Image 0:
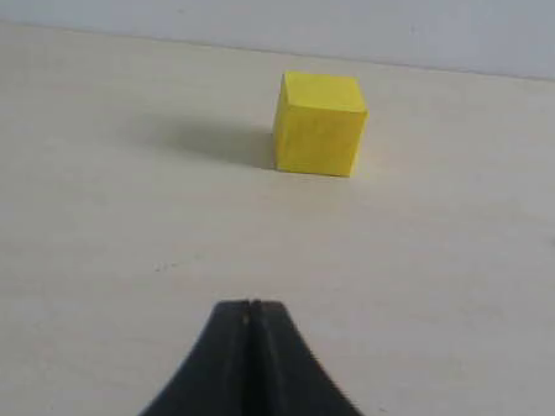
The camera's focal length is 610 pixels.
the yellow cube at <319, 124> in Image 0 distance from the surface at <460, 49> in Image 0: 278 mm
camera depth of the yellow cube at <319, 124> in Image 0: 447 mm
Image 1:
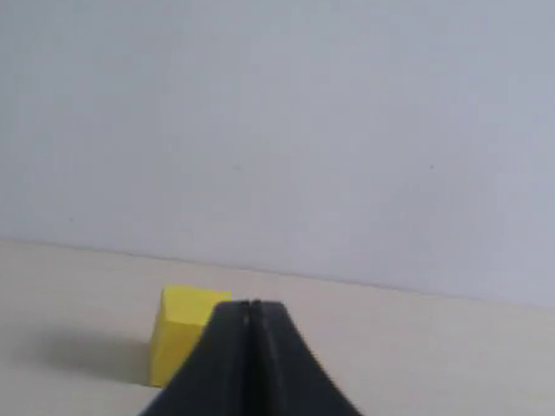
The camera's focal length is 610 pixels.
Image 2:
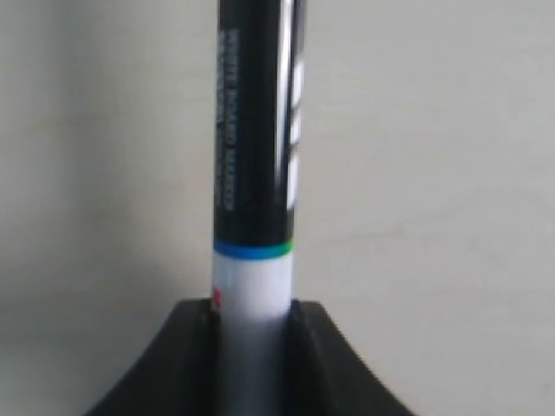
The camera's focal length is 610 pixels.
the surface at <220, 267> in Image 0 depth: 383 mm
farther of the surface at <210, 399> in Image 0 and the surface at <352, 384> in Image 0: the surface at <352, 384> in Image 0
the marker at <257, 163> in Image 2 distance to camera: 95 mm
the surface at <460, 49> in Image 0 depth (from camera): 648 mm
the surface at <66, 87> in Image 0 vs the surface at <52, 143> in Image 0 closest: the surface at <52, 143> in Image 0
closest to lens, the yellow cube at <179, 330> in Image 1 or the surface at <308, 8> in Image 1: the yellow cube at <179, 330> in Image 1
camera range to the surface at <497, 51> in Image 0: 650 mm
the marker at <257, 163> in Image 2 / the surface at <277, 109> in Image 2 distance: 9 mm
